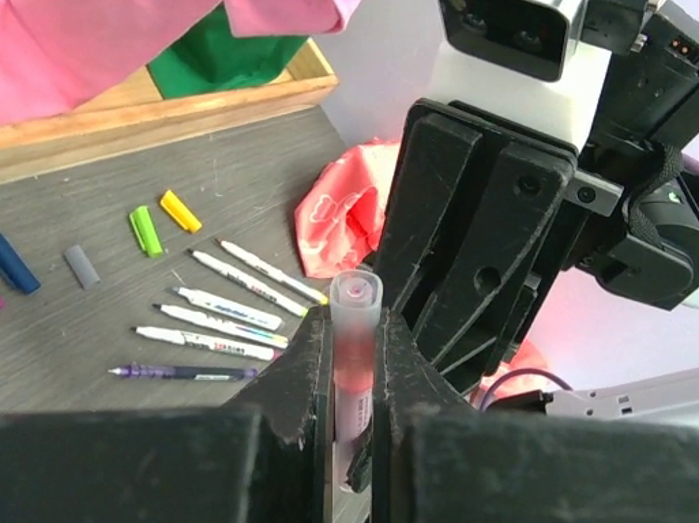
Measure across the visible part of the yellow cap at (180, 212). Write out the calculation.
True size ≈ 4.0 cm
Endpoints: (164, 195), (196, 230)
Apparent size = √((196 − 164)² + (230 − 195)²) = 47 px
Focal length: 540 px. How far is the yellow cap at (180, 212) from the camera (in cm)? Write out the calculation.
Distance from the camera = focal length × true size ÷ apparent size = 540 × 4.0 ÷ 47 = 46.0 cm
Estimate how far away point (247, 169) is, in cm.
56.8
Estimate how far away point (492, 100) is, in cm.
18.2
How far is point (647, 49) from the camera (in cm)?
20.3
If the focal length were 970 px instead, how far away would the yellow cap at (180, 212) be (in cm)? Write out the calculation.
Distance from the camera = focal length × true size ÷ apparent size = 970 × 4.0 ÷ 47 = 82.6 cm
